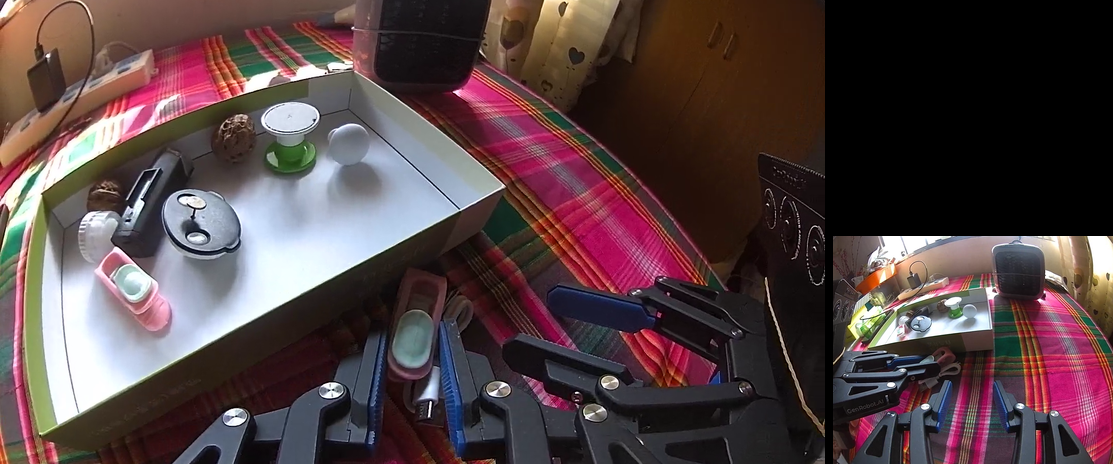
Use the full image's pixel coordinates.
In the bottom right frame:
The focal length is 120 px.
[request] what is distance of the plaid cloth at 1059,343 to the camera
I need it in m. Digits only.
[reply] 0.147
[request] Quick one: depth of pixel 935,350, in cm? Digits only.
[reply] 16.7
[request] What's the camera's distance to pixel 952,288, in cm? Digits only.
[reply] 38.0
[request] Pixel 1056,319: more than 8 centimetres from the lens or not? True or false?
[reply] true
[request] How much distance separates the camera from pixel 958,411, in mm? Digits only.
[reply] 115
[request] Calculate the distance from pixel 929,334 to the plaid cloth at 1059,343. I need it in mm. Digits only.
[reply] 223
